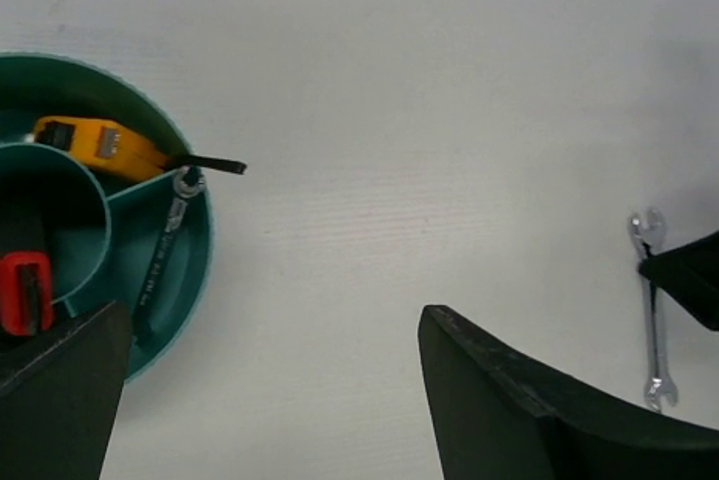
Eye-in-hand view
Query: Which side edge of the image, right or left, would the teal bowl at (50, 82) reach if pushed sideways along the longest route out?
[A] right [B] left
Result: [A]
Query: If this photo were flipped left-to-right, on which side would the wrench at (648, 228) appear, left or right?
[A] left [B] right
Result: [A]
